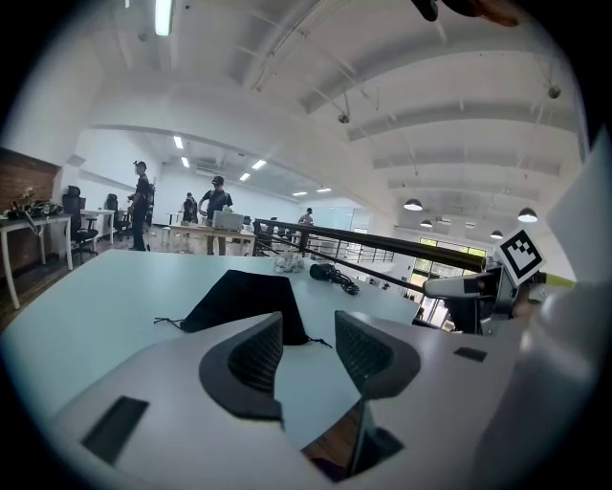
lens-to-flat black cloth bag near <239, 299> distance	35 centimetres
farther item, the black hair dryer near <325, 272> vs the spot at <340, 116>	The spot at <340, 116>
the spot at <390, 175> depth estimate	447 centimetres
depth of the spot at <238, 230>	205 centimetres
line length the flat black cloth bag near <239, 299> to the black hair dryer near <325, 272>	39 centimetres
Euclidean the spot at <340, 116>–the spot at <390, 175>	363 centimetres
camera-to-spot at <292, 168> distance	274 centimetres
